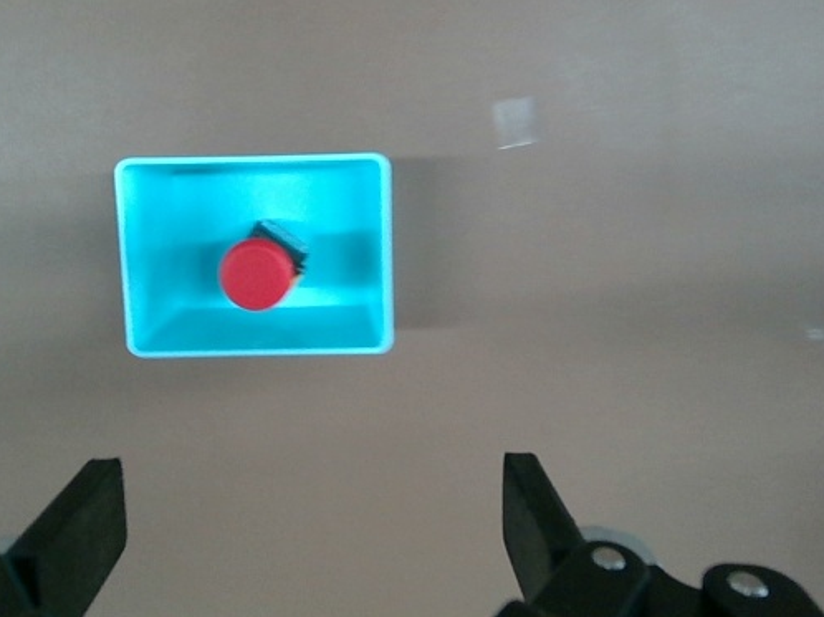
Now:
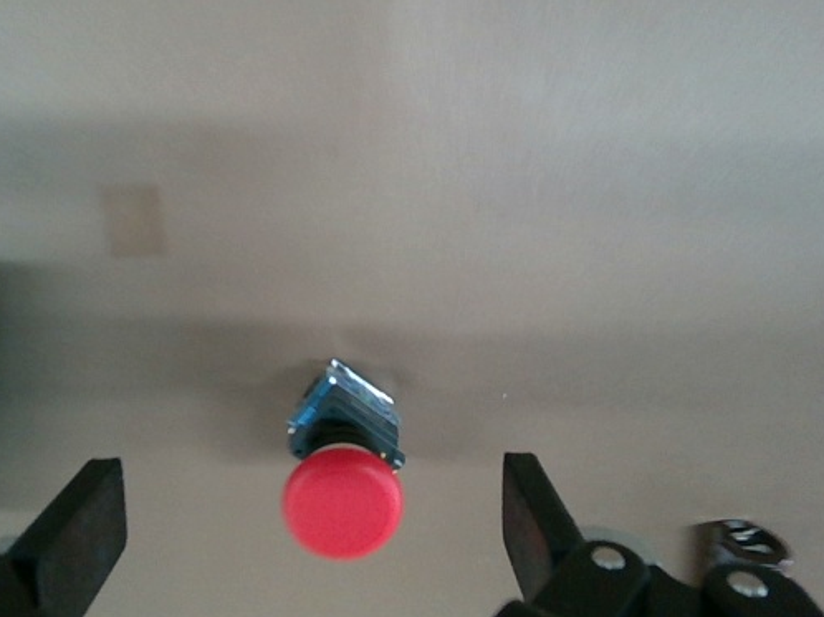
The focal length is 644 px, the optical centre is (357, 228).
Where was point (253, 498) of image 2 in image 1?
[602, 306]
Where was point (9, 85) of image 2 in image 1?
[439, 43]
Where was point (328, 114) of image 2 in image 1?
[639, 39]
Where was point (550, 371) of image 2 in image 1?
[798, 197]
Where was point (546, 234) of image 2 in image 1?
[787, 102]
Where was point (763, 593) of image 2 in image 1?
on the gripper
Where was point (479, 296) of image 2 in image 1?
[745, 150]
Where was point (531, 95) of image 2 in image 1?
[770, 10]
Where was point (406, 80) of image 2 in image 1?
[687, 10]
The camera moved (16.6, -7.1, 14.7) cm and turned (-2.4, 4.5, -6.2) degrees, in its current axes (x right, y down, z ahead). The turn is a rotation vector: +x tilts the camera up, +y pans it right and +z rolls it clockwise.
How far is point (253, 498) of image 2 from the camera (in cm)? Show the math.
Same point in image 1: (602, 306)
Lens distortion: small
With the camera's turn undone = (602, 306) rotated by (2.4, -4.5, 6.2) degrees = (537, 300)
Shift in x = 537 - 253 = 284 px
Pixels from centre = 537 - 357 = 180 px
Depth = (focal length * move right - pixels from centre * move ahead) / shift = (644 * 16.6 - 180 * 14.7) / 284 = (10690.4 - 2646) / 284 = 8044.4 / 284 = 28.3 cm
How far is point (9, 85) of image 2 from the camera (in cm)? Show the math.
Same point in image 1: (439, 43)
Lens distortion: small
With the camera's turn undone = (439, 43) rotated by (2.4, -4.5, 6.2) degrees = (410, 22)
Shift in x = 410 - 9 = 401 px
Pixels from centre = 410 - 357 = 53 px
Depth = (focal length * move right - pixels from centre * move ahead) / shift = (644 * 16.6 - 53 * 14.7) / 401 = (10690.4 - 779.1) / 401 = 9911.3 / 401 = 24.7 cm
